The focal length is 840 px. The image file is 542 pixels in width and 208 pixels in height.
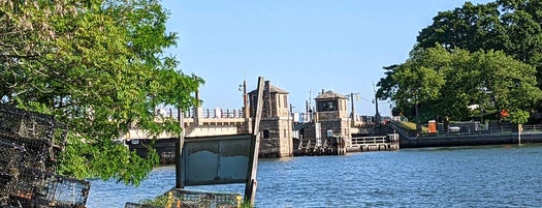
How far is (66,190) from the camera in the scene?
1485cm

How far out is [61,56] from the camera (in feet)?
52.2

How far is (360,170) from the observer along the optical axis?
65.6 m

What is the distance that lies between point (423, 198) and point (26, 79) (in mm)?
23451

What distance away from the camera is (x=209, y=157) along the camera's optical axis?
21702 mm

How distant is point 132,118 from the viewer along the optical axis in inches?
759

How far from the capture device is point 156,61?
70.3 feet

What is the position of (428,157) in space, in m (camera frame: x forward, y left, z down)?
(79.11, -14.72, 5.01)

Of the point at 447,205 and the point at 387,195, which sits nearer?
the point at 447,205

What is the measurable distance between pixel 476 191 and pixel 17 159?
29978mm

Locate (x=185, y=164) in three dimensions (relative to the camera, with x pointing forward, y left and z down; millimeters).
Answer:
(21834, 2230, 1559)

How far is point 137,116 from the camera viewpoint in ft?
63.1

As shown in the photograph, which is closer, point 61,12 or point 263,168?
point 61,12

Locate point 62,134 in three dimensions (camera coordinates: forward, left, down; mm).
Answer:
(15503, 3875, 557)

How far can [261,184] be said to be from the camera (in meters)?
51.2

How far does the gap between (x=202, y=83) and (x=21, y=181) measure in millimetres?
10529

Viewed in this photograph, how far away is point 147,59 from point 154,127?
1999 millimetres

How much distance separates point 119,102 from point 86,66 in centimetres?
144

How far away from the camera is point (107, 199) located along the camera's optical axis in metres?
34.8

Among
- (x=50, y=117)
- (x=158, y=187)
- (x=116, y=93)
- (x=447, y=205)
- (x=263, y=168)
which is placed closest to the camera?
(x=50, y=117)

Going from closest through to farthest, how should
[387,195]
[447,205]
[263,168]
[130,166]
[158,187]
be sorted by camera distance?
[130,166], [447,205], [387,195], [158,187], [263,168]

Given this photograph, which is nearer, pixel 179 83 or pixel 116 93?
pixel 116 93

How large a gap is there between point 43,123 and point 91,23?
368cm
